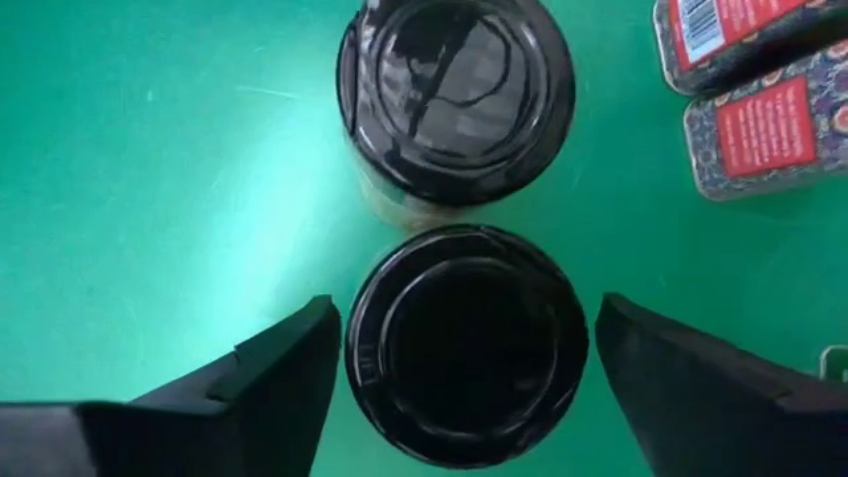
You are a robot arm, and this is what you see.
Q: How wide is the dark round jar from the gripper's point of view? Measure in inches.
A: About 1.7in.
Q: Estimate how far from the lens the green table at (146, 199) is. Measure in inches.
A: Around 6.6in.
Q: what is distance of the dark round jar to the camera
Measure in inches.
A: Estimated at 3.0in.
